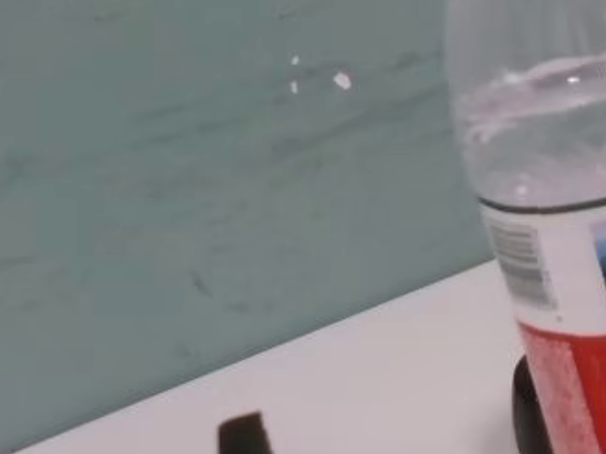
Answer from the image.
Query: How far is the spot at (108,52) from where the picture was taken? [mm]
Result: 538 mm
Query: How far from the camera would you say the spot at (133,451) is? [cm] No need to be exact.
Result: 52 cm
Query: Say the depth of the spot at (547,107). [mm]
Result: 286 mm
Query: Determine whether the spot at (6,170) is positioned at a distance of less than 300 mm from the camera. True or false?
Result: false
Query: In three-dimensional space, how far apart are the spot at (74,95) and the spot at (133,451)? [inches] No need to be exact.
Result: 7 in
